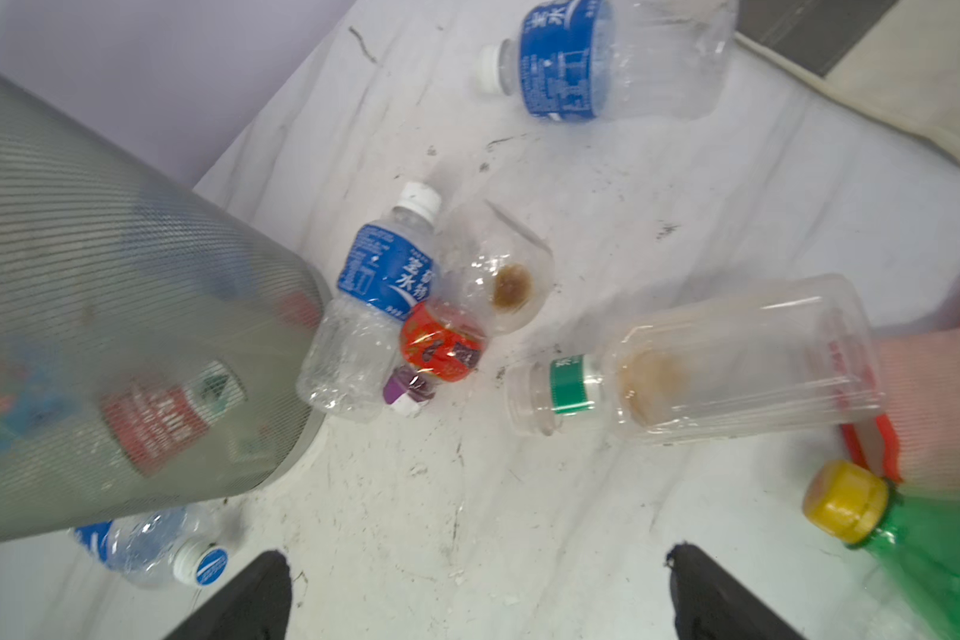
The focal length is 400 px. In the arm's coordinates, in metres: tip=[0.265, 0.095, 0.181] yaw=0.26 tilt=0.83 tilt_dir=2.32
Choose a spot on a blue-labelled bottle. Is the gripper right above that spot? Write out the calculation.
Blue-labelled bottle: at (381, 289)
Going straight down, the gripper lands at: (597, 490)
Offset right in the image ≈ -0.119 m
Offset up in the image ≈ 0.118 m
Image right, in the arm's axes = (cos(yaw), sin(yaw)) = (cos(0.26), sin(0.26)) = (0.966, 0.257)
Image up, in the arm's axes = (-sin(yaw), cos(yaw)) = (-0.257, 0.966)
Move = offset right * image right + offset up * image up = -0.119 * (0.966, 0.257) + 0.118 * (-0.257, 0.966) = (-0.145, 0.083) m
New position = tip + move = (0.265, 0.095) + (-0.145, 0.083) = (0.120, 0.178) m
Distance to move = sqrt((-0.145)^2 + 0.083^2) = 0.167 m
Lined up (within 0.02 m)? 0.167 >= 0.02, so no
